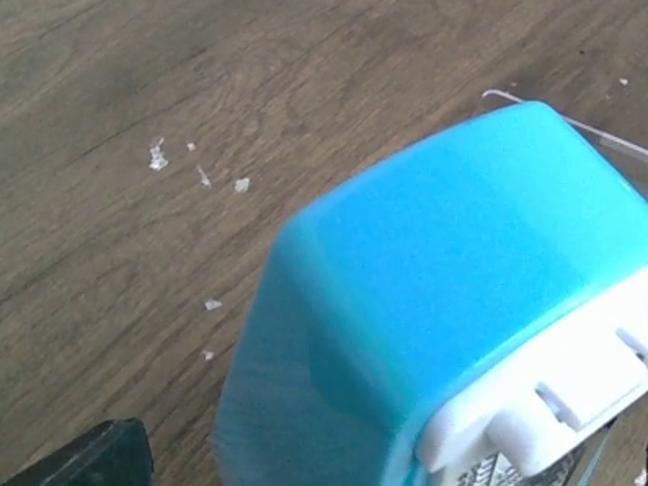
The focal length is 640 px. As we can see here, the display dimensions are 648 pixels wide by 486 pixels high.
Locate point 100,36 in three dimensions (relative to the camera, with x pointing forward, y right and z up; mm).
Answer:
(371, -125, 116)

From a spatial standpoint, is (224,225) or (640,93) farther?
(640,93)

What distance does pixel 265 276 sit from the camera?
0.07 metres

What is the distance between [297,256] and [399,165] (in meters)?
0.01

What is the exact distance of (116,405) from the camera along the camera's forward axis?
260 mm

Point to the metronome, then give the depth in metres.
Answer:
[436,284], 0.059 metres

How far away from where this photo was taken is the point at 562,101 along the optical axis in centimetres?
33.7

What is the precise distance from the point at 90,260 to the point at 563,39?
28.4cm

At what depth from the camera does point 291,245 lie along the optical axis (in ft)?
0.21

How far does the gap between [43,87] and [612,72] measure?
0.31 metres

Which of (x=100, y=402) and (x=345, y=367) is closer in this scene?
(x=345, y=367)

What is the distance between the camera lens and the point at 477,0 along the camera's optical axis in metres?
0.38

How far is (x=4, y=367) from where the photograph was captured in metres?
0.27

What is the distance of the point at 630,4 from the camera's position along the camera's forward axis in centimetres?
37.9

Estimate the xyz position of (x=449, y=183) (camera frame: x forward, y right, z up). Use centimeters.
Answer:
(6.5, 1.3, 0.6)

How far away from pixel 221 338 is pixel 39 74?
0.19 meters

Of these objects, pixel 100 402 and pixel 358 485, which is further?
pixel 100 402

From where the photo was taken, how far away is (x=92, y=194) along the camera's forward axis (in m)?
0.31
